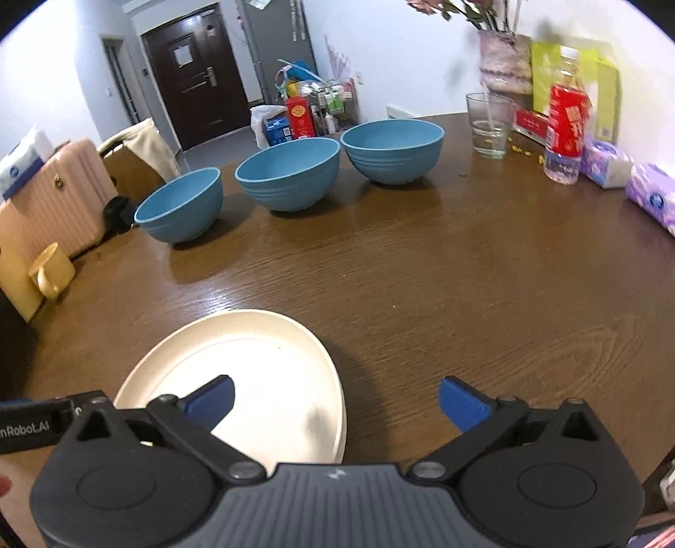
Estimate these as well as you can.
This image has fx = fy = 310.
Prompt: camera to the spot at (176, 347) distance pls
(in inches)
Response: It's about 9.1 inches away.

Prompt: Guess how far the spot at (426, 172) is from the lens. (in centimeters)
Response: Approximately 39.6 centimeters.

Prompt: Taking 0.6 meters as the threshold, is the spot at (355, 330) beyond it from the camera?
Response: Nope.

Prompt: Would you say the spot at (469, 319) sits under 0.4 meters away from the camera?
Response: Yep.

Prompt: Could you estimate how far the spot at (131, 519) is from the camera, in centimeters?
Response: Depth: 3.5 centimeters.

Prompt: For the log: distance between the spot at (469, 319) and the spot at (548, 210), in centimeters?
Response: It's about 23.3 centimeters.

